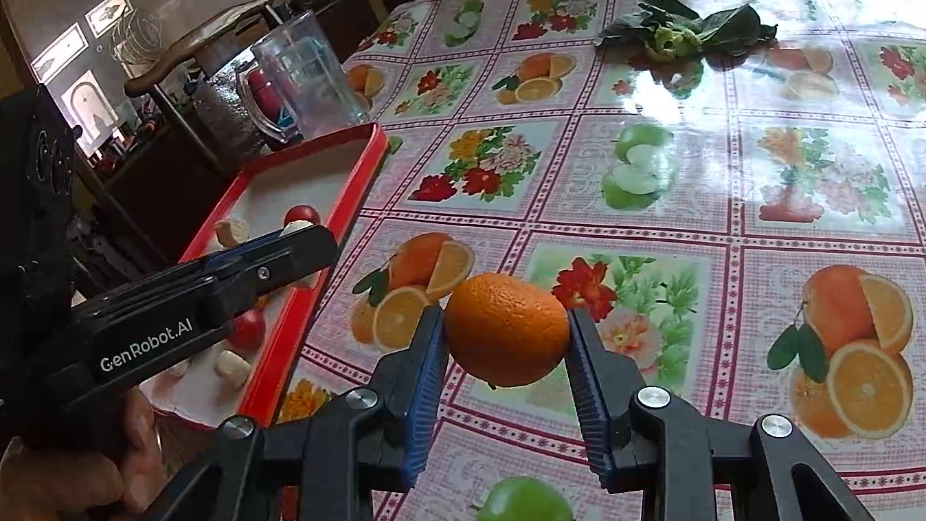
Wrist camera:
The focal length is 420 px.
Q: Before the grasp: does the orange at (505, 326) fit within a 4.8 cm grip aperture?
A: Yes.
